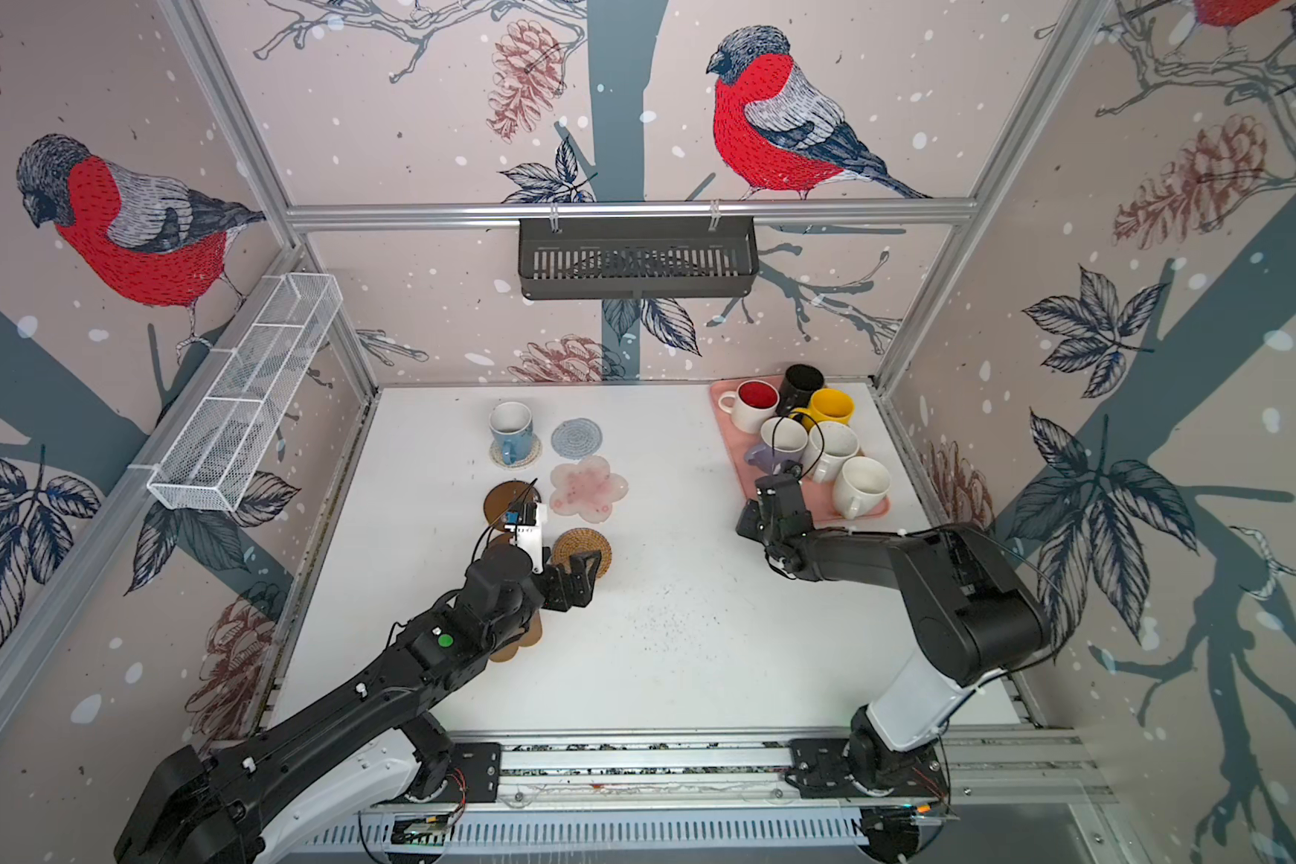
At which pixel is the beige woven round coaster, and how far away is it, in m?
(537, 449), 1.118 m
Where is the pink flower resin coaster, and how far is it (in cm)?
(587, 488), 105.2 cm
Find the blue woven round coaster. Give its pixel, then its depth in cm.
(577, 437), 112.6 cm
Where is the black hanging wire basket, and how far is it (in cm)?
(560, 260), 108.5 cm
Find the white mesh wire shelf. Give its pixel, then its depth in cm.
(201, 472), 69.9 cm
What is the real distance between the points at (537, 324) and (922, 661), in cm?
89.5
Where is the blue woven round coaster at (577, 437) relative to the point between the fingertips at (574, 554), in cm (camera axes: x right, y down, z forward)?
-0.8, -16.7, 33.2
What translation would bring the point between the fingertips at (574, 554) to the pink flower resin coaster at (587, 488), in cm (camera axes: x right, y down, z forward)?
1.3, -6.9, 25.8
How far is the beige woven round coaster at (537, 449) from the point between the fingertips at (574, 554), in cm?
36.6
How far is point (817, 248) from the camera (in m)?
1.028
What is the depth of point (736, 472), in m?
1.067
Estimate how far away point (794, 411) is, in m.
1.076
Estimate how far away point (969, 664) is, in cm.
46.7
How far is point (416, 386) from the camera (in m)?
1.264
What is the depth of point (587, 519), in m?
1.011
